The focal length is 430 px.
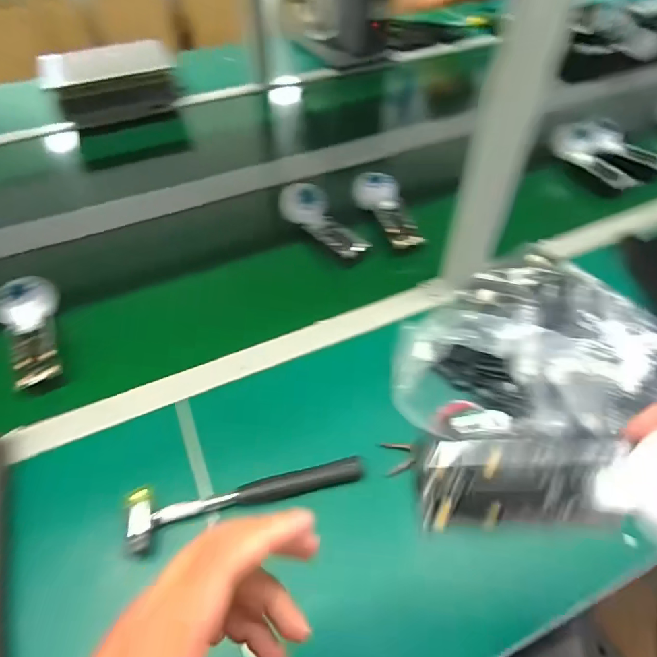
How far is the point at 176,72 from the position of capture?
1.081 m

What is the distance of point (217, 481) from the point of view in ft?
1.522

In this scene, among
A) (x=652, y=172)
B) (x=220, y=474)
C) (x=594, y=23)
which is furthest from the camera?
(x=594, y=23)

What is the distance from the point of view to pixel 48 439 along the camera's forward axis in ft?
1.560

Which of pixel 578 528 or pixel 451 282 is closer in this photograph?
pixel 578 528

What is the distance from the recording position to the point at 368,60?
1196 mm

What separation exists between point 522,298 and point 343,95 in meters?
1.014

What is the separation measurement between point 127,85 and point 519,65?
1.149 m

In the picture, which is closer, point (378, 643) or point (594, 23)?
point (378, 643)

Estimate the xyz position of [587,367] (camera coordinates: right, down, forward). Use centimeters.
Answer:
(30.0, 4.4, 52.0)

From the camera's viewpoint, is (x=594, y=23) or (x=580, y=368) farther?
(x=594, y=23)

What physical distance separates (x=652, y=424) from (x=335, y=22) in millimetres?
1344

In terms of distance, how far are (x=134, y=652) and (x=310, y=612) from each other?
1.406 ft

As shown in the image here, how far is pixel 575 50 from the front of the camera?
49.00 inches

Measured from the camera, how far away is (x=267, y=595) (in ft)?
0.747

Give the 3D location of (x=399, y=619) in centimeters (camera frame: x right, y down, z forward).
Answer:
(8.3, 34.9, 53.8)

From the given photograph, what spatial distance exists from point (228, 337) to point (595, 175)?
70.9cm

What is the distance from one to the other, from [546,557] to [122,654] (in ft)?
1.543

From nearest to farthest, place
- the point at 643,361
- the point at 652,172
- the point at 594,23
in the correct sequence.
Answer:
the point at 643,361 → the point at 652,172 → the point at 594,23

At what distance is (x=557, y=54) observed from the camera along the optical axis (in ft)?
4.180

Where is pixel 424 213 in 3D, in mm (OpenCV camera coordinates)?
(186, -226, 848)

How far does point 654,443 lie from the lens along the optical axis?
241mm

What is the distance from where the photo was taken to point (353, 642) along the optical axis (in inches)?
21.05
